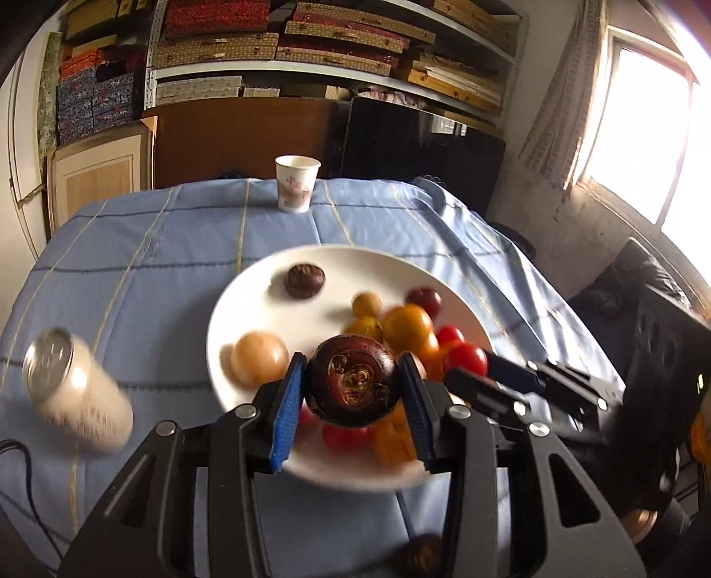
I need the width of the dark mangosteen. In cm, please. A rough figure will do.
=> 4 centimeters
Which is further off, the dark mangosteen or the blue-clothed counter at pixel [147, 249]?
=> The blue-clothed counter is the more distant one.
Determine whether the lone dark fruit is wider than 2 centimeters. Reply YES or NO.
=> YES.
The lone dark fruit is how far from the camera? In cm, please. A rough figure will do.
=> Close to 27 centimeters.
